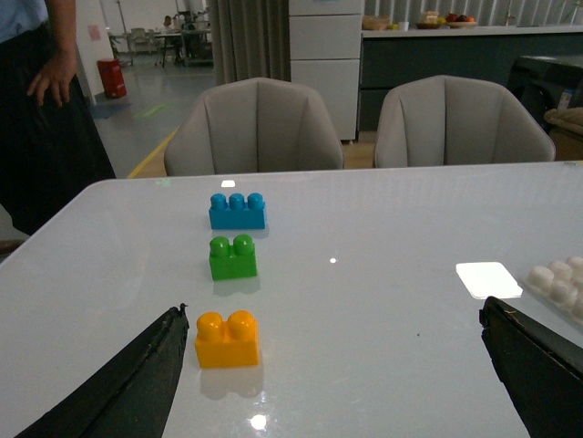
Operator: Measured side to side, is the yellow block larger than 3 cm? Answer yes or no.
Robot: Yes.
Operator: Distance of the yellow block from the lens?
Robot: 36.7 cm.
